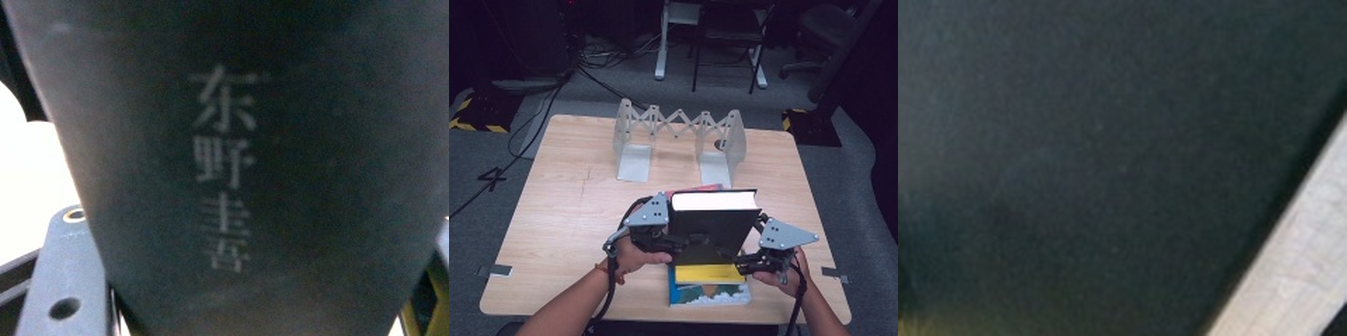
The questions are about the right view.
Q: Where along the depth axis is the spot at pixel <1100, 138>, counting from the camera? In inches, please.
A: 2.1 in
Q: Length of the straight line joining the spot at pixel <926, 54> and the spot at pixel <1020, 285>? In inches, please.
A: 1.3 in
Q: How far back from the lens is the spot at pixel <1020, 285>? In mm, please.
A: 65 mm
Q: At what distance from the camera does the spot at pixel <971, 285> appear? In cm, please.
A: 7.2 cm
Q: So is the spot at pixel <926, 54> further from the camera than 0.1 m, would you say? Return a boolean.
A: false
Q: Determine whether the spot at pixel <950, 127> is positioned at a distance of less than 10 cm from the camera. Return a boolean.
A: true
